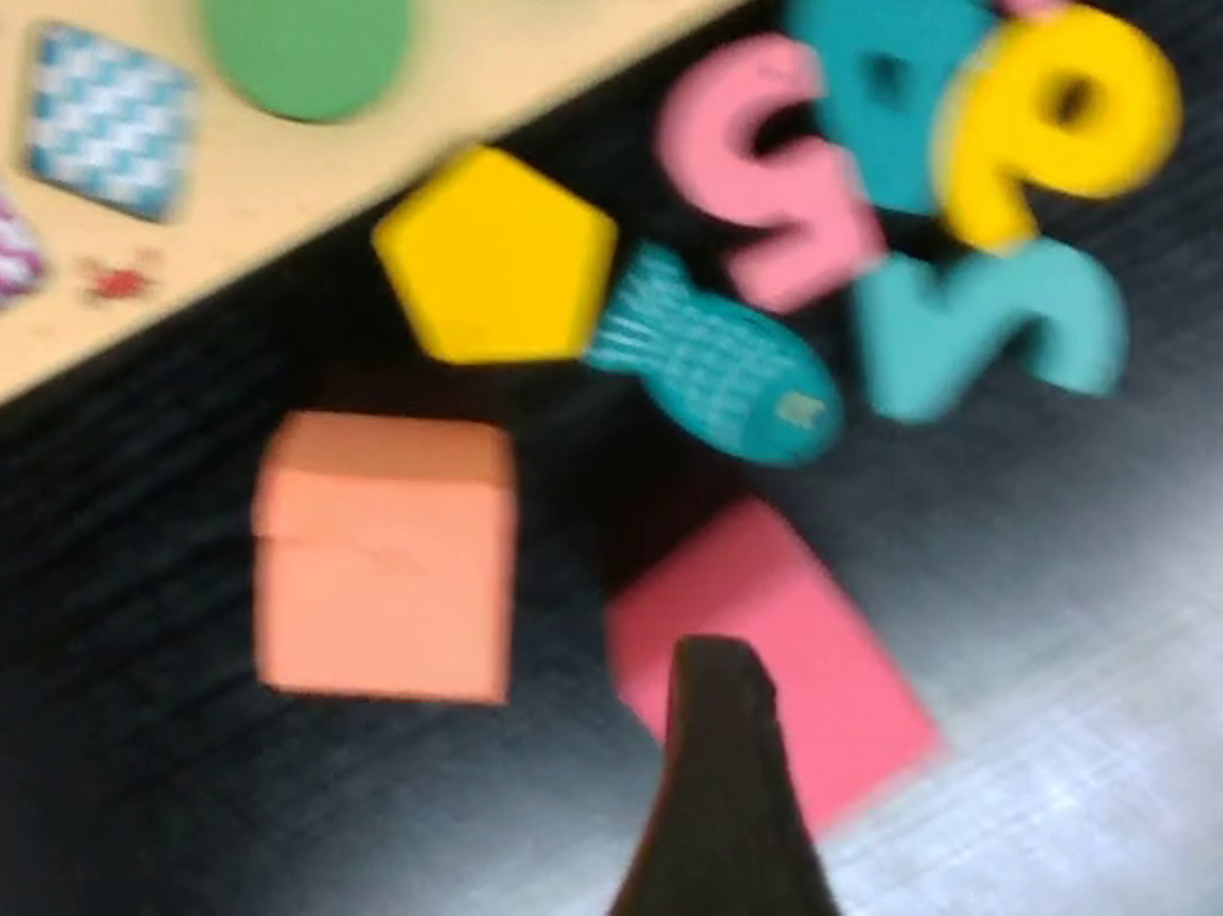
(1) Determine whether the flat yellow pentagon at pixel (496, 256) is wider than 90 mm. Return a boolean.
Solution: False
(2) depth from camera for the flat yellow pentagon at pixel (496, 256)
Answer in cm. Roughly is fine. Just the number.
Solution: 22
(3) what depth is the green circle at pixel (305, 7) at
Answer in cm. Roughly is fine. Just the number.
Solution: 22
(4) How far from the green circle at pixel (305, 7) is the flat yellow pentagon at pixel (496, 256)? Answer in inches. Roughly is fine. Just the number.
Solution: 2
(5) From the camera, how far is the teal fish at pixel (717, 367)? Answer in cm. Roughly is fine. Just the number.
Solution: 23
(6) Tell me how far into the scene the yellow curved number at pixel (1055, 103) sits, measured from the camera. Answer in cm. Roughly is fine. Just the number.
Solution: 23
